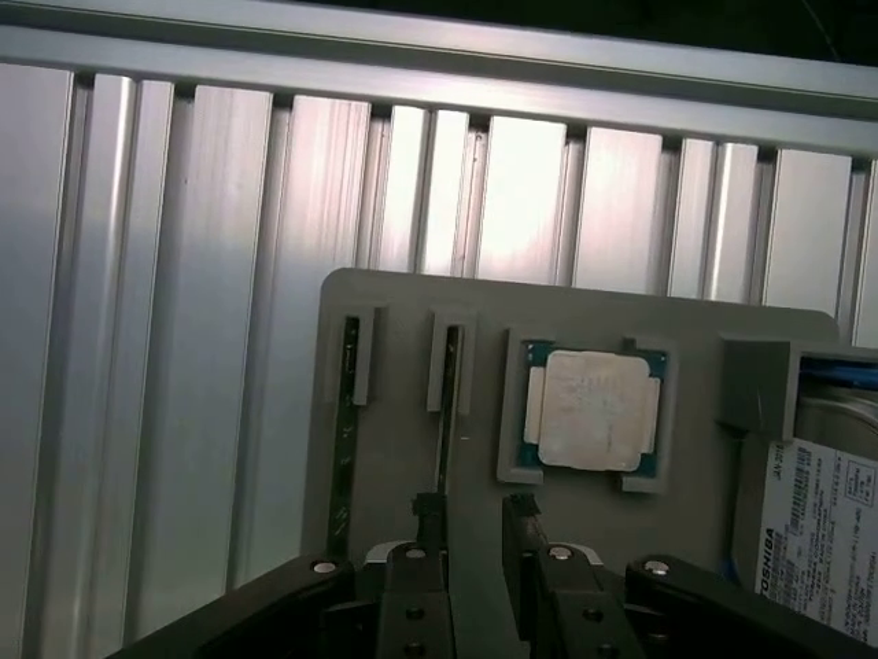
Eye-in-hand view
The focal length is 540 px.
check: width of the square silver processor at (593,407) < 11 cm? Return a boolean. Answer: true
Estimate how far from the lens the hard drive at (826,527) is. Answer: That's 15.9 cm.
